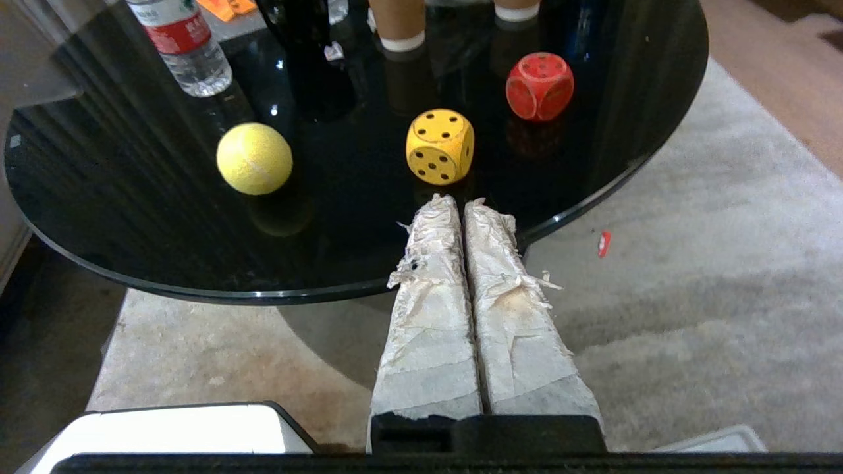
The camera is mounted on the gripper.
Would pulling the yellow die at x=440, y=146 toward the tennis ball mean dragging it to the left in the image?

yes

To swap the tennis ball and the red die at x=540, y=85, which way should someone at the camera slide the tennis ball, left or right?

right

